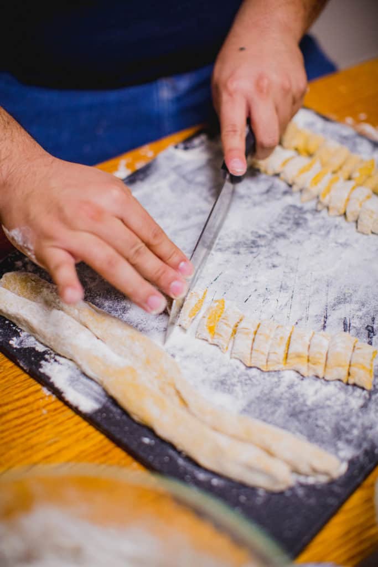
When the knife and pixel <57, 144> are compared by distance to the camera, the closer is the knife.
From the viewpoint of this photo, pixel <200, 156> is 78.5 cm away.
The depth of pixel <70, 75> is 83.4 cm.
The distance between the lens and pixel <169, 170> is 76.7 cm.
The real-world distance between pixel <70, 75> and the knife @ <210, 232> is approximately 30.3 cm.
